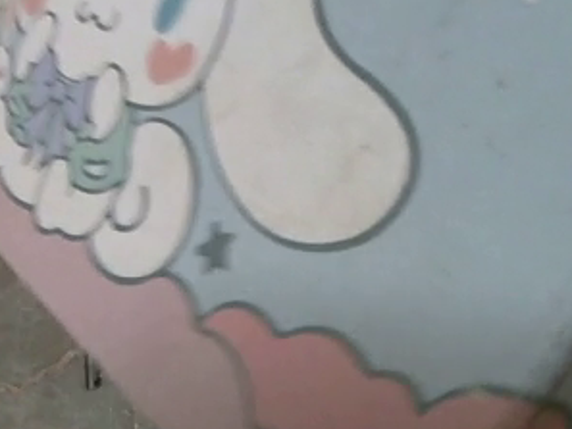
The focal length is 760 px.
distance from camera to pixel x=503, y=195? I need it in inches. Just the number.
2.6
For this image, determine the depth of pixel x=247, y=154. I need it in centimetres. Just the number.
8.6
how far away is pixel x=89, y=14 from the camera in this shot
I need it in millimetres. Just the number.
115
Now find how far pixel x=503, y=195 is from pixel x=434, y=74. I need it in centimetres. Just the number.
1.4
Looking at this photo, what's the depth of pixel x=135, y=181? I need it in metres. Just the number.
0.098
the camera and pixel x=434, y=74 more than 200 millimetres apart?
nope
